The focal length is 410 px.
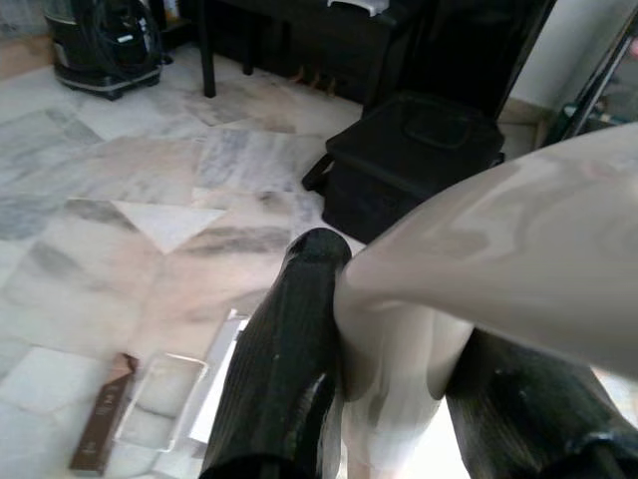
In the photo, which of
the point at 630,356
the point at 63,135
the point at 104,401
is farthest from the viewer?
the point at 63,135

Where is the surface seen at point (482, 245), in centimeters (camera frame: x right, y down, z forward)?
(3.0, 0.3, 7.3)

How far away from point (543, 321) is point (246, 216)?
42.87 inches

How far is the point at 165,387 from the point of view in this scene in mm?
775

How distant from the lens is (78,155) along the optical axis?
1210 mm

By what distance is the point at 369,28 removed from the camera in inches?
42.66

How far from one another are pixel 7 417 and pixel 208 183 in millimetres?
719

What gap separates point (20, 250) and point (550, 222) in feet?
3.78

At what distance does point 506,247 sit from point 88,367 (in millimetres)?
909

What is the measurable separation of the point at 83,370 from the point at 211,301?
0.28m

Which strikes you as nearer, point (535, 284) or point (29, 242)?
point (535, 284)

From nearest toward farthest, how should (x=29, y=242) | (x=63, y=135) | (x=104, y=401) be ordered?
(x=104, y=401)
(x=29, y=242)
(x=63, y=135)

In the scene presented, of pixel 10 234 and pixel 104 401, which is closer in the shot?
pixel 104 401

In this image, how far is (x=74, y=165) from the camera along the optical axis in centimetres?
117.6

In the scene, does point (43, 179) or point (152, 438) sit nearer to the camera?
point (152, 438)

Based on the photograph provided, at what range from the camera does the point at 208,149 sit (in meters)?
1.31

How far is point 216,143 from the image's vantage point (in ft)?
4.42

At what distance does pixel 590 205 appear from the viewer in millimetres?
67

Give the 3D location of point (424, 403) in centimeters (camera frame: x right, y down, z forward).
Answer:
(2.0, 3.2, 7.4)

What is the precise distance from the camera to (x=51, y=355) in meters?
0.80

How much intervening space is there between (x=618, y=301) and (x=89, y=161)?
1373 mm

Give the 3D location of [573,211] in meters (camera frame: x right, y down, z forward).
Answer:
(0.044, -0.003, 0.068)

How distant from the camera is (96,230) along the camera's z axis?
40.05 inches
